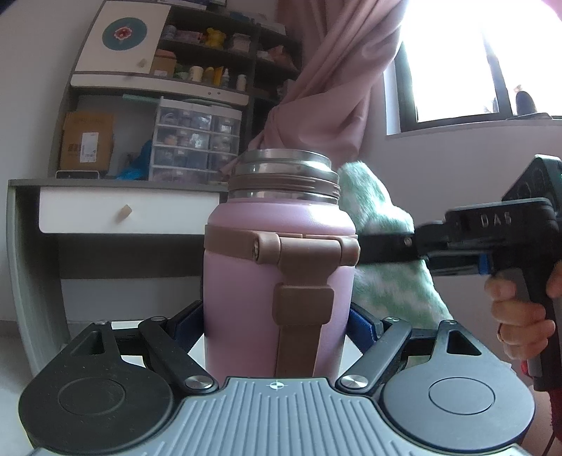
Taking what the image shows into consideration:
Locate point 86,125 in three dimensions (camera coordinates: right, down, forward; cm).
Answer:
(-80.9, -48.8, 79.3)

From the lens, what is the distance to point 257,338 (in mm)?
93

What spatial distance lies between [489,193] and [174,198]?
888 millimetres

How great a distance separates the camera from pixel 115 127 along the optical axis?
967mm

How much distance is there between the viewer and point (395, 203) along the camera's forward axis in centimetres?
83.0

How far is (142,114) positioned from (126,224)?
28.09 inches

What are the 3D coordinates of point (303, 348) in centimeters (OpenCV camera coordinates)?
(0.8, 4.0, 9.4)

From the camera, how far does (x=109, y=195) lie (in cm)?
59.0

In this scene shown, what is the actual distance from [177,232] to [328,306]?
69.6 centimetres

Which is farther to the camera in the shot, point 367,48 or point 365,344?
point 367,48

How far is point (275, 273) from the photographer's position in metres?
0.091

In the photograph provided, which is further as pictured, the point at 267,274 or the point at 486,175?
the point at 486,175

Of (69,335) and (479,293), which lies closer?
(479,293)

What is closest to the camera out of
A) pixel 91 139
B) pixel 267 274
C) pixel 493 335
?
pixel 267 274

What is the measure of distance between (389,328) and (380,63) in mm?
1016

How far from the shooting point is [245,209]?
97 mm

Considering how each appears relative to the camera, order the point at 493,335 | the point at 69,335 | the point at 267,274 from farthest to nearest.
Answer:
1. the point at 69,335
2. the point at 493,335
3. the point at 267,274

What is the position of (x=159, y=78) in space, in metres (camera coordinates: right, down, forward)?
(-0.516, -0.696, 0.877)

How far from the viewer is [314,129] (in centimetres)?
89.9

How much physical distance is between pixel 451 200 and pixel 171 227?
82.1cm

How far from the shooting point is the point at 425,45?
2.435ft

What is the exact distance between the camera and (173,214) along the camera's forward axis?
700 millimetres
